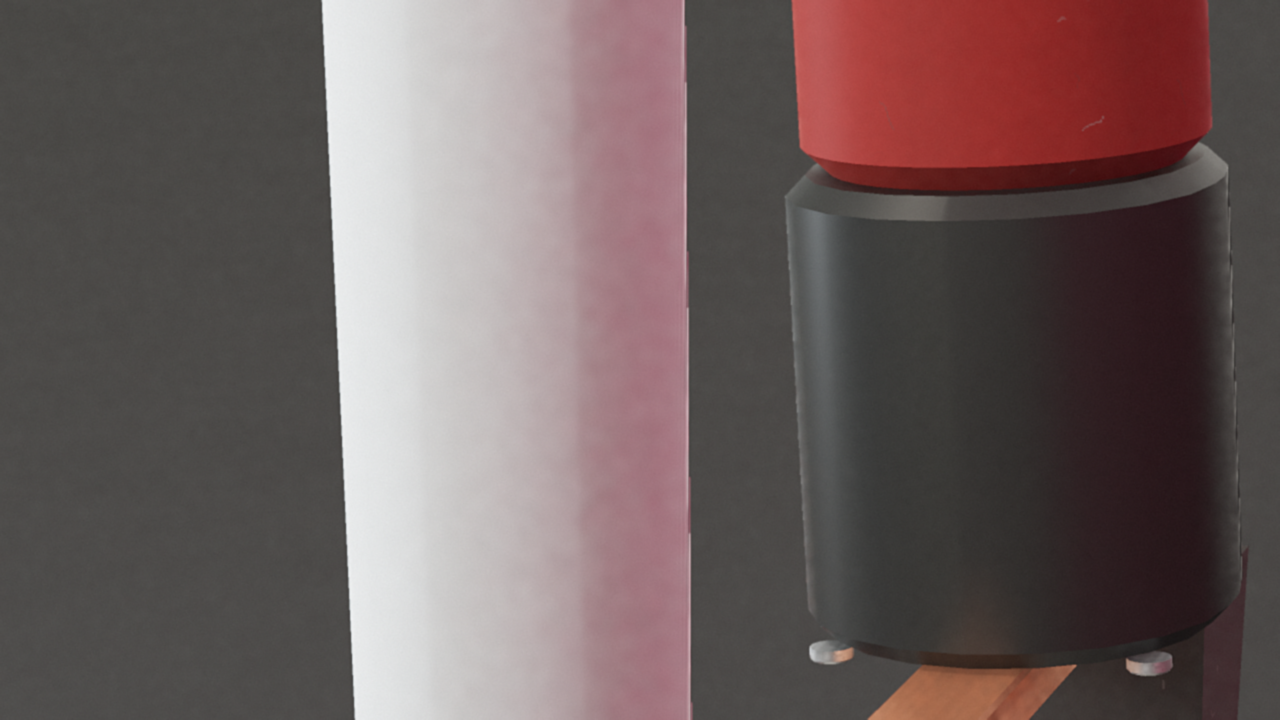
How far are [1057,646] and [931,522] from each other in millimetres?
19

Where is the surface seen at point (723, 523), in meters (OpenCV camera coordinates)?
(0.035, 0.068, 1.708)

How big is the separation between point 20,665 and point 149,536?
0.178 metres

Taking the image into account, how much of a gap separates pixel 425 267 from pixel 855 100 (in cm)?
26.5

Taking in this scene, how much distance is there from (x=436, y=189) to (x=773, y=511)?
103.4 cm

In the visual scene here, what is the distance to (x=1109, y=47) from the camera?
43.8 centimetres

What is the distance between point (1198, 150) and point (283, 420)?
148.6 centimetres

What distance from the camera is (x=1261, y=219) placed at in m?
2.241

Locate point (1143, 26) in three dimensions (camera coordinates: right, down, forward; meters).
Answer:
(0.054, -0.036, 0.440)

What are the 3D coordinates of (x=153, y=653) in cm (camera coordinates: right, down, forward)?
(-18.8, 11.3, 157.6)

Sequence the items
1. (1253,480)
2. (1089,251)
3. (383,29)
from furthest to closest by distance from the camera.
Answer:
(1253,480)
(383,29)
(1089,251)

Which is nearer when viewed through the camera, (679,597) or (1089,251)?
(1089,251)

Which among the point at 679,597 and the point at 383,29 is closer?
the point at 383,29

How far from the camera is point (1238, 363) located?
192.5 centimetres

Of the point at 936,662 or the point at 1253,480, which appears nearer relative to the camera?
the point at 936,662

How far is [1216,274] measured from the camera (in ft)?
1.484

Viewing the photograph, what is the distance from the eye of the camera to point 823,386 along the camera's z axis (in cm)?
45.3

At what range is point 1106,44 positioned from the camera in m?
0.438

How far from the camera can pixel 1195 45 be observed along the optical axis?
44.8 centimetres

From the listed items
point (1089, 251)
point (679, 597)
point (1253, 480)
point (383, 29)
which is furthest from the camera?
point (1253, 480)

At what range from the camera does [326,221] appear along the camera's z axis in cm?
239.0

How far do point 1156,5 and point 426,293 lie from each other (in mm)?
280

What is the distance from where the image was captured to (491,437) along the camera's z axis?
2.333ft
